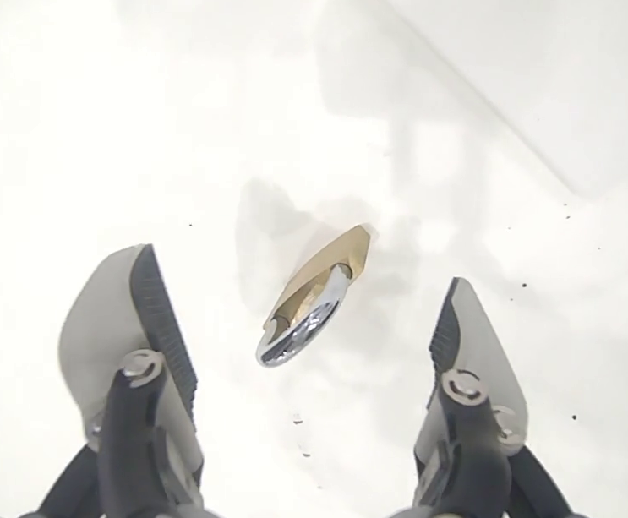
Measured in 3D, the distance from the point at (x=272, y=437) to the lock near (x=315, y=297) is 12.9 cm.
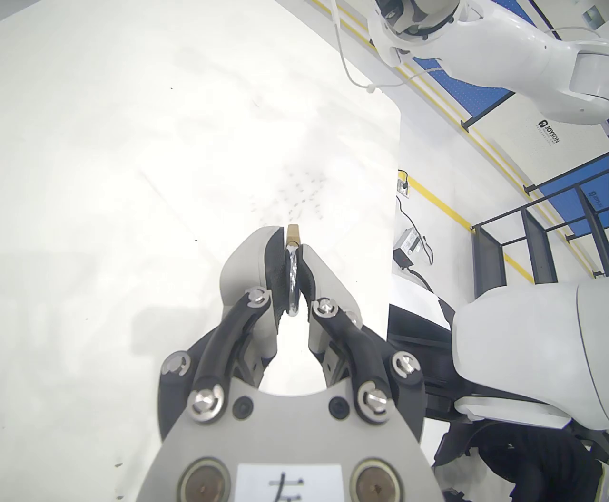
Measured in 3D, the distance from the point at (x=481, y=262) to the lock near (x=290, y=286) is 229.7 cm.
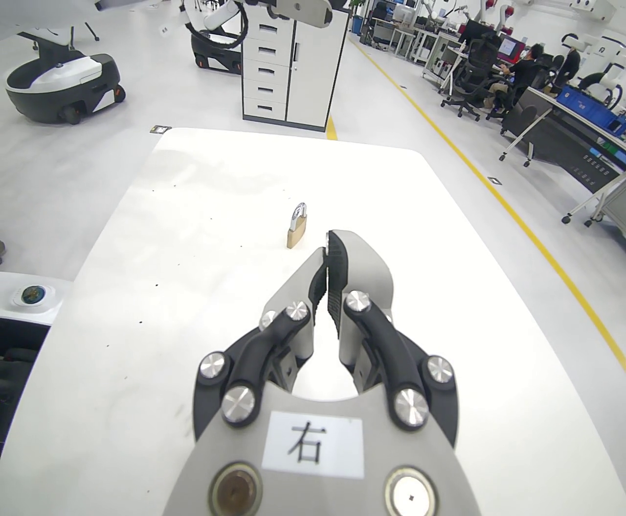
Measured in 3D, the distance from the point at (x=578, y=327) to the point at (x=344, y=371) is 177.0 cm.
